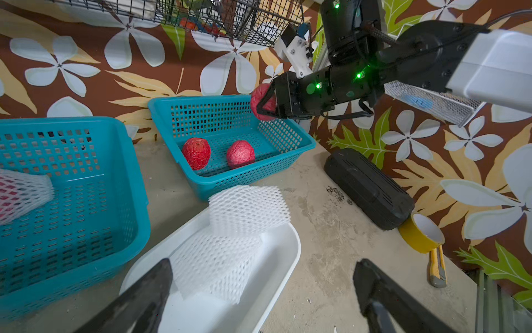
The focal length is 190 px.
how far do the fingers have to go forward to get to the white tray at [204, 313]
About 8.6cm.
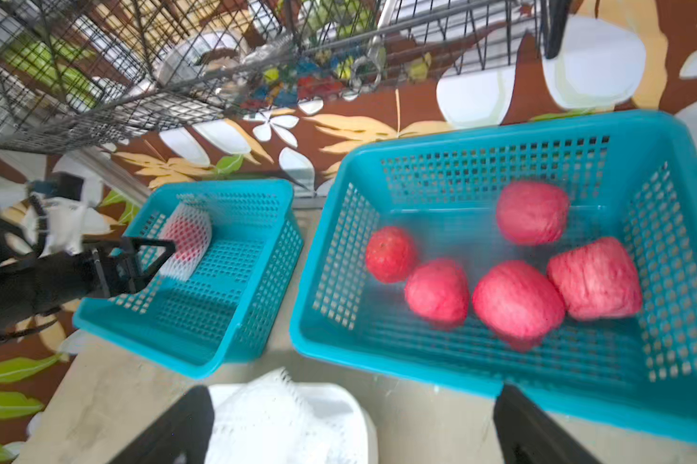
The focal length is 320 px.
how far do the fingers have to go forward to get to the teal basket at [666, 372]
About 11.9cm.
